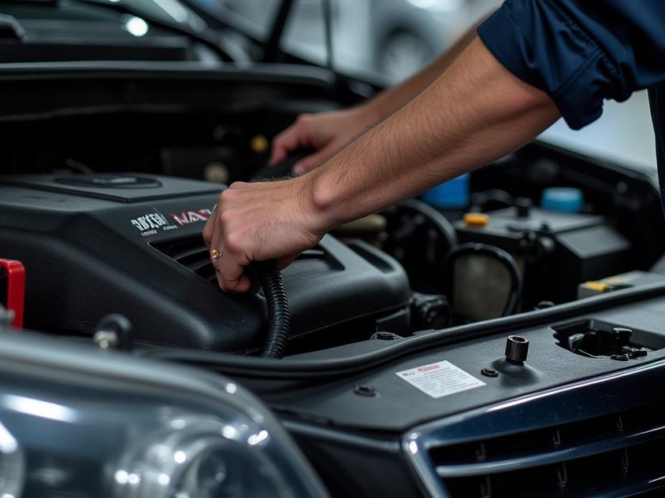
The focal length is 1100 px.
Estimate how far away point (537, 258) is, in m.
1.64
